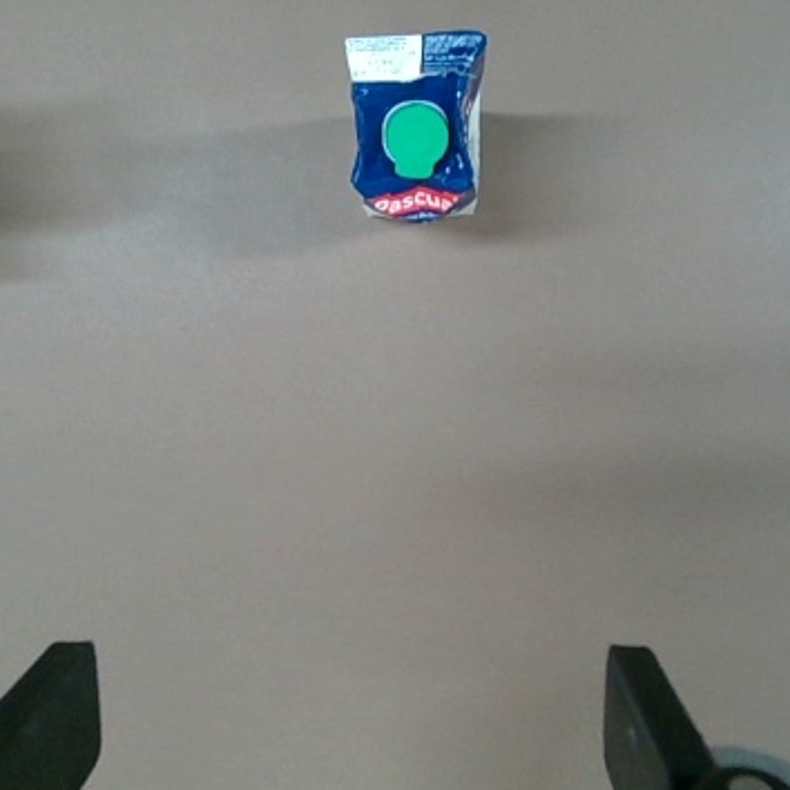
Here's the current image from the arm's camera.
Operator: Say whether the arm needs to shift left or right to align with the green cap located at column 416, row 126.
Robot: right
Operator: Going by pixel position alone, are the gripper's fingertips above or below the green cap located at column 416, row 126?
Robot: Below
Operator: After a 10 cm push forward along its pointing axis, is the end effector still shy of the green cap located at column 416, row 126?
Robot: Yes
